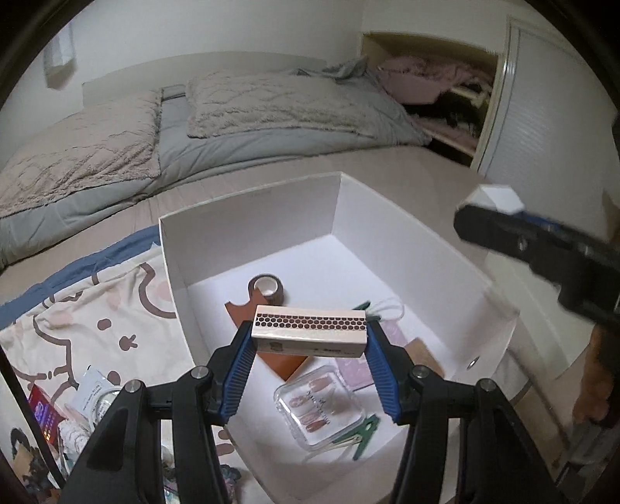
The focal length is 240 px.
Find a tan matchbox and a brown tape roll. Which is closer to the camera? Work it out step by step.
Tan matchbox: at (309, 330), depth ≈ 10.9 cm
Brown tape roll: at (266, 288), depth ≈ 29.9 cm
Comparison: 10.9 < 29.9
Closer: tan matchbox
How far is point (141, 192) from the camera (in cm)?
49.1
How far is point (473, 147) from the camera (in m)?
0.810
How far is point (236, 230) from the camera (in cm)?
29.4
